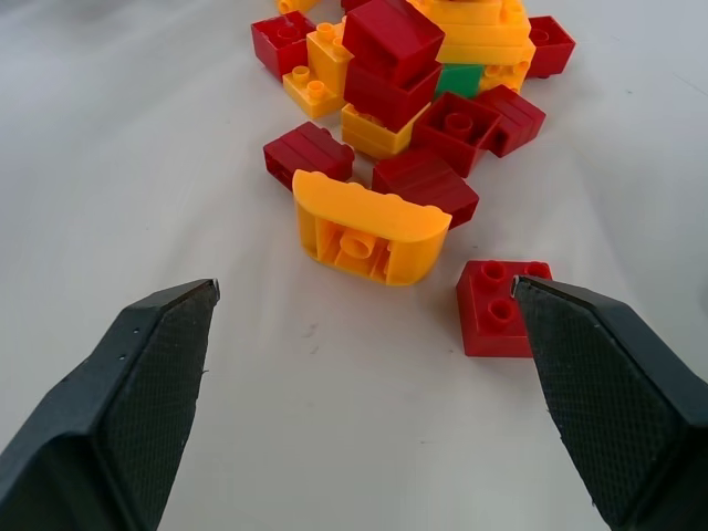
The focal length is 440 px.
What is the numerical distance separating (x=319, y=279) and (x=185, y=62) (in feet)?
0.56

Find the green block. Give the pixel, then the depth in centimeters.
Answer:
[459,81], 20.8 centimeters

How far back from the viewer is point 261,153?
0.700 ft

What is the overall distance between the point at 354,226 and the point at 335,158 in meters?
0.05

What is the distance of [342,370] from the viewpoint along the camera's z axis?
0.15 meters

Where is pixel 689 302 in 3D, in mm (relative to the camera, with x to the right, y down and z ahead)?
(133, 15, 168)

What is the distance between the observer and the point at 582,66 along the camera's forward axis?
25.0cm

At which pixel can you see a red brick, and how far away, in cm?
(495, 306), 14.9 cm

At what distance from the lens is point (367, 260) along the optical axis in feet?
0.55

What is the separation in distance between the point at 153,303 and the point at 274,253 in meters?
0.10

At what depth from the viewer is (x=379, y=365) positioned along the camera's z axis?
15.4cm

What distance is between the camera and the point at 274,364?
155 mm

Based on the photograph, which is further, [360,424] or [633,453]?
[360,424]

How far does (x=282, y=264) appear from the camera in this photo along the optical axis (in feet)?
0.58

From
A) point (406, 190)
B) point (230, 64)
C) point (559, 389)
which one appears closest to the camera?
point (559, 389)

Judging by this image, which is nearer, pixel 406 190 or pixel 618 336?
pixel 618 336

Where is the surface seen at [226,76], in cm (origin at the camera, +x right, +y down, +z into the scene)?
(-7.0, -10.8, 24.8)

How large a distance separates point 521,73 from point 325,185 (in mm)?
128

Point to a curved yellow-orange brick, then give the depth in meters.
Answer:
[367, 231], 0.149 meters

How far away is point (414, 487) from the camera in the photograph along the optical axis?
0.13m
